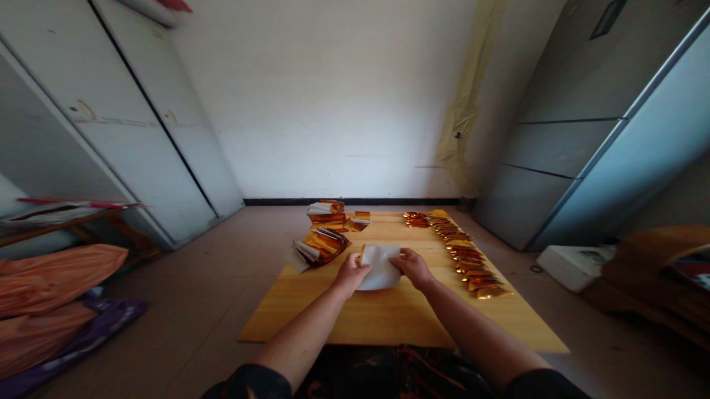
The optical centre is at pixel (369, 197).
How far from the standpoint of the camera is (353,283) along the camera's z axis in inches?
14.31

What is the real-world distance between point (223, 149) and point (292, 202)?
0.90 metres

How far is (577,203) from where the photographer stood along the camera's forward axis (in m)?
0.98

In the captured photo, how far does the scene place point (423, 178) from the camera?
1.87 metres

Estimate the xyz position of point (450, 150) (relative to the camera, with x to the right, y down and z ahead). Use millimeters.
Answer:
(788, -603, 1691)

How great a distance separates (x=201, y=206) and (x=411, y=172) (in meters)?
1.92

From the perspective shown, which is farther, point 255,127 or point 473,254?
point 255,127

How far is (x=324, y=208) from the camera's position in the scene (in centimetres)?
69.6

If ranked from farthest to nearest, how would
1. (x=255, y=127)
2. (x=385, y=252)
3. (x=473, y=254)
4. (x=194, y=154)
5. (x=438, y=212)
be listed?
(x=255, y=127), (x=194, y=154), (x=438, y=212), (x=473, y=254), (x=385, y=252)

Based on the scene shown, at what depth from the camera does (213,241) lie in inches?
59.62

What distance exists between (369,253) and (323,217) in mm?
371

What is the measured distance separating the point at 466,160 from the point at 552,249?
1.16m

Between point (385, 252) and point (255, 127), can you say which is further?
point (255, 127)

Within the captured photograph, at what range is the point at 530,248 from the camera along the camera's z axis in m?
1.21

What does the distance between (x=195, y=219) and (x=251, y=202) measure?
23.66 inches

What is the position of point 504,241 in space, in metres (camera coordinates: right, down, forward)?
(1.064, 0.459, 1.366)

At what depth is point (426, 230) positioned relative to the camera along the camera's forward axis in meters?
0.67

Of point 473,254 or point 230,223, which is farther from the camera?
point 230,223

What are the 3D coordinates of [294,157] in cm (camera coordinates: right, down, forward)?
(-72.0, -52.0, 170.6)

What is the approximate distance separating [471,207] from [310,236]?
5.568 ft

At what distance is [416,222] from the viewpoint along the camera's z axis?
73.5cm

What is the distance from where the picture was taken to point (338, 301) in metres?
0.33

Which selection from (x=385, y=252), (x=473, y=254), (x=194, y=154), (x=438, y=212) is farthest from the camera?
(x=194, y=154)
